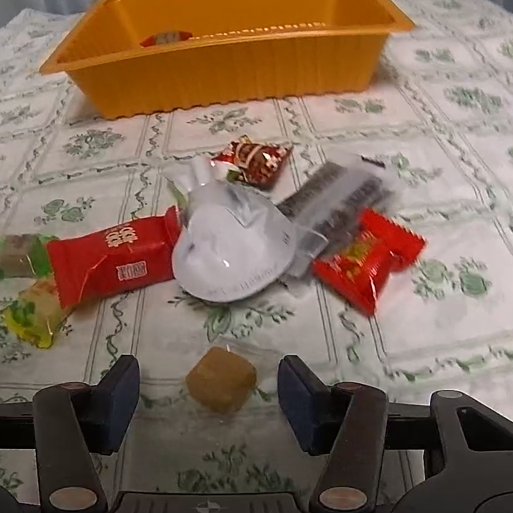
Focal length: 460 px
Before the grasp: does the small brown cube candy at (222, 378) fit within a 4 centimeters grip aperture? Yes
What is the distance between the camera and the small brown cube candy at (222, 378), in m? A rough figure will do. It's roughly 0.17 meters from the lens.
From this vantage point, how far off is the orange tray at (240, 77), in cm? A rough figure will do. Around 32 centimeters.
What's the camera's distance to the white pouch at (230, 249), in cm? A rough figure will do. Roughly 19 centimeters from the viewpoint.
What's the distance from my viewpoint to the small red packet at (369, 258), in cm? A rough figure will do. The camera is 18 centimeters from the small red packet at (369, 258).
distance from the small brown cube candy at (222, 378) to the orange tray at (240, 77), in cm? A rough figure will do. Looks like 24 centimeters.
